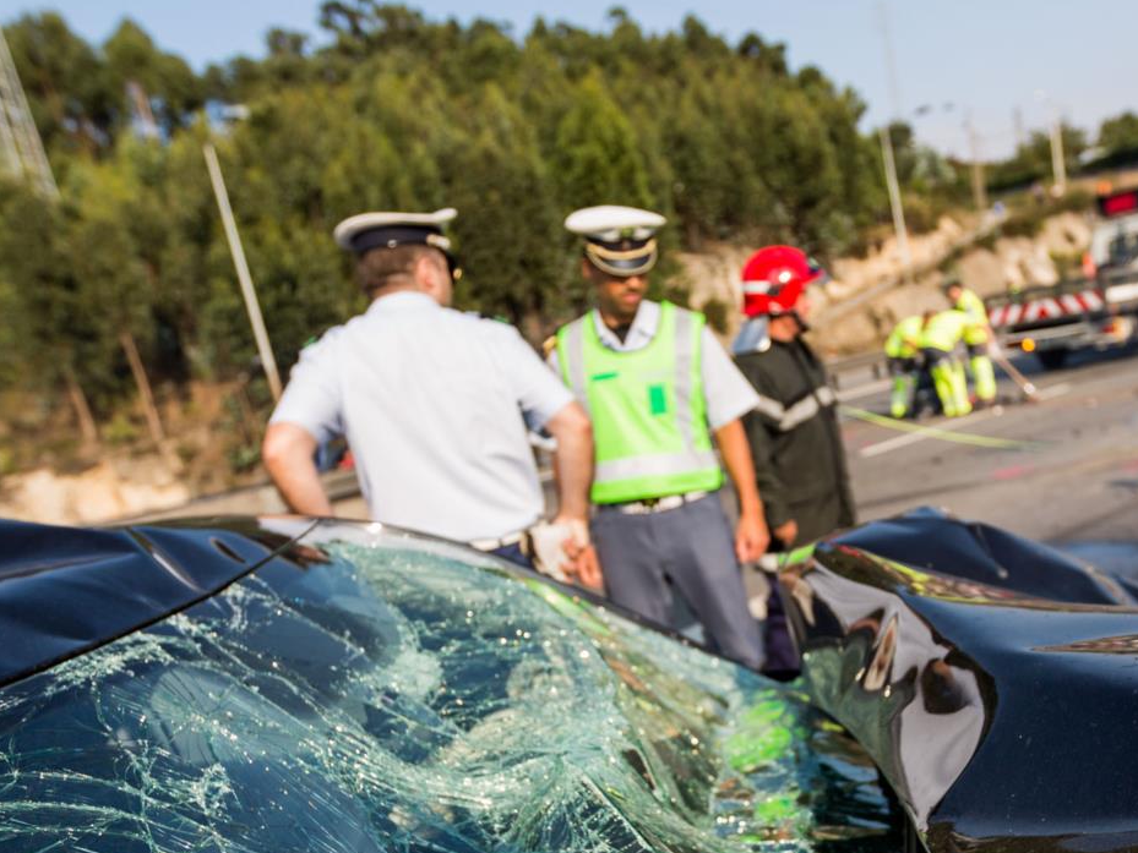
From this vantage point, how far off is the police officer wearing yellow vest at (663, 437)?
3.84 meters.
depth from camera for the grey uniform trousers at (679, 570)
3.91 meters.
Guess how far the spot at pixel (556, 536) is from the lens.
3.61 meters.
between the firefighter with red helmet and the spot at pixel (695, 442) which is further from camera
The firefighter with red helmet.
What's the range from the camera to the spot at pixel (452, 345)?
3.46 meters.
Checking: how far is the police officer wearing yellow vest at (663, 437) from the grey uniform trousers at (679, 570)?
0.36 meters.
